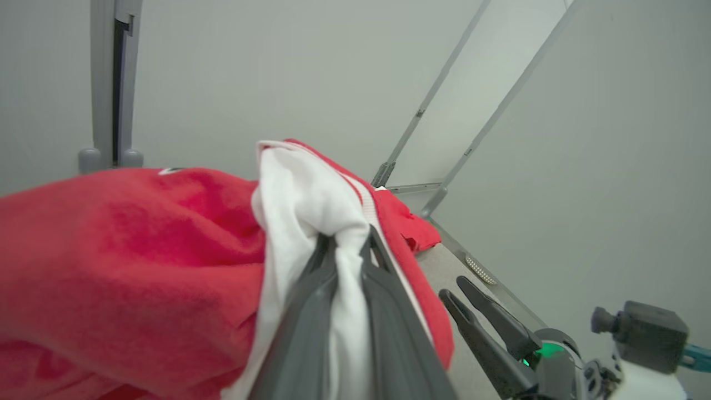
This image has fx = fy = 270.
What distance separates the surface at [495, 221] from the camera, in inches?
44.4 inches
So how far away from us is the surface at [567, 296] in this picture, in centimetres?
94.8 centimetres
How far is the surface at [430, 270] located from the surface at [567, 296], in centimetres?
80.4 centimetres
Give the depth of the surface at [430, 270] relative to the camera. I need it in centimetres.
48.4 centimetres
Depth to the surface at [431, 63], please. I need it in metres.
0.978 metres
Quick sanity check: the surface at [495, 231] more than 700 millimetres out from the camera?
Yes
